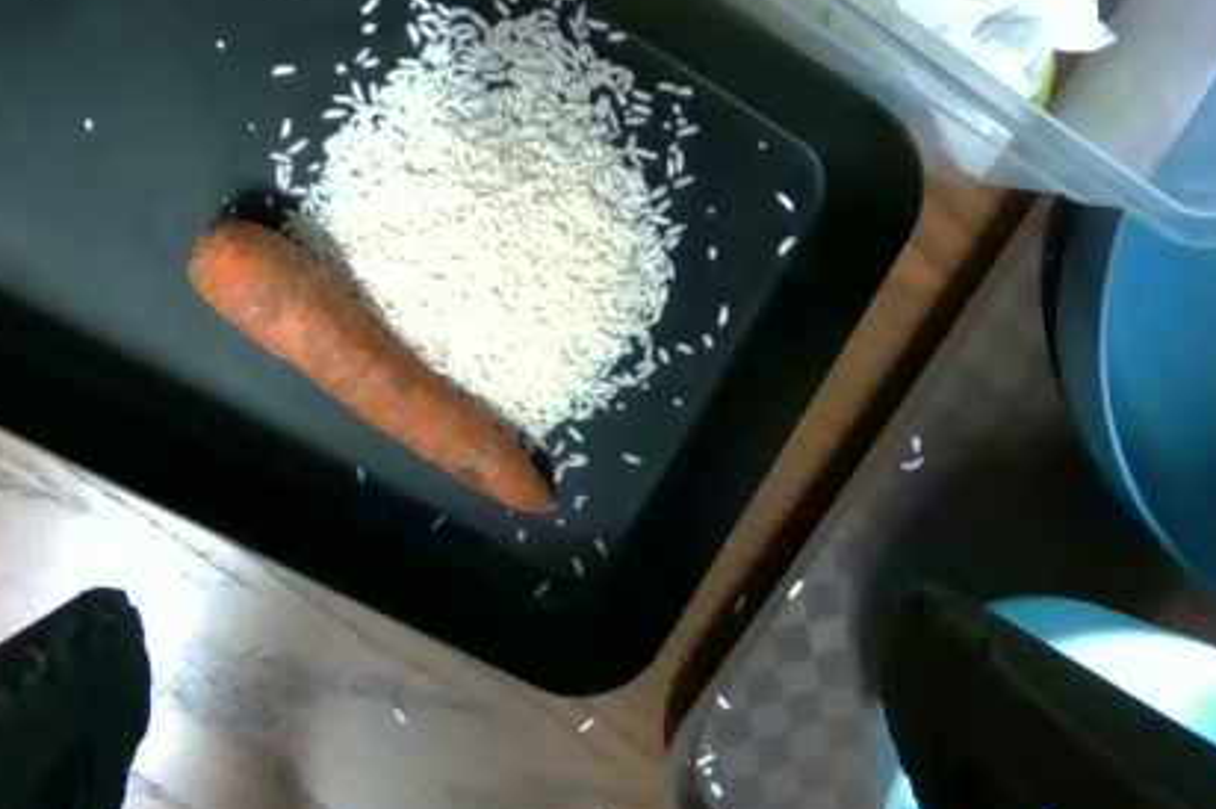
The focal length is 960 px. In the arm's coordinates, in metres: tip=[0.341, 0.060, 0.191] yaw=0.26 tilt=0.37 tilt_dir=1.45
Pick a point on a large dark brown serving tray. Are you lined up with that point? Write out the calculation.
Large dark brown serving tray: pixel (10, 131)
Going straight down, the gripper lands at: (411, 335)
Error right in the image ≈ -0.112 m
Error up in the image ≈ 0.059 m
Image right, in the arm's axes = (cos(yaw), sin(yaw)) = (cos(0.26), sin(0.26)) = (0.966, 0.257)
Image up, in the arm's axes = (-sin(yaw), cos(yaw)) = (-0.257, 0.966)
Move = error right × image right + error up × image up = -0.112 × (0.966, 0.257) + 0.059 × (-0.257, 0.966) = (-0.123, 0.028) m
Goal = tip + move = (0.341, 0.060) + (-0.123, 0.028) = (0.218, 0.088) m
Length of the move = √((-0.123)² + 0.028²) = 0.126 m
Lined up (within 0.02 m)? 0.126 ≥ 0.02, so no
